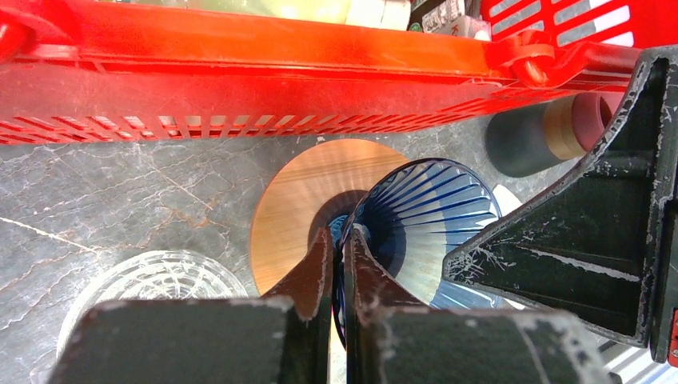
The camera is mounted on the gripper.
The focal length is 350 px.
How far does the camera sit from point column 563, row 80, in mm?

127

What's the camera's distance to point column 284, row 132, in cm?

30.2

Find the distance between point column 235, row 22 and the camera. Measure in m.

0.089

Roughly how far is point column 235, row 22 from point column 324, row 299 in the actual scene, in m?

0.073

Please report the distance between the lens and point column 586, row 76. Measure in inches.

5.6

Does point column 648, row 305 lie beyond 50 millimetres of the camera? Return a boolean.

true

